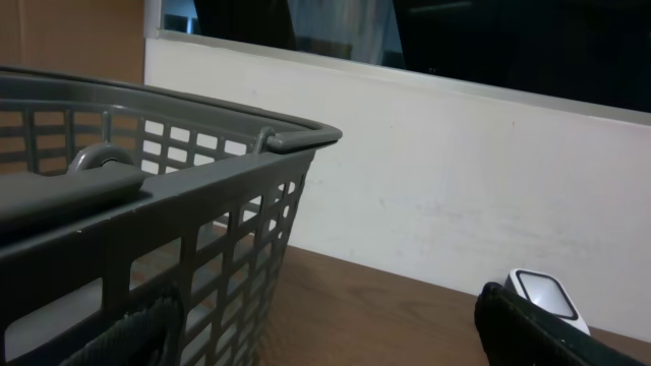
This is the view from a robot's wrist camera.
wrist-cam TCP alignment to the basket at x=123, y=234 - Left: 5 centimeters and up: 3 centimeters.
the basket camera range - 8 centimeters.
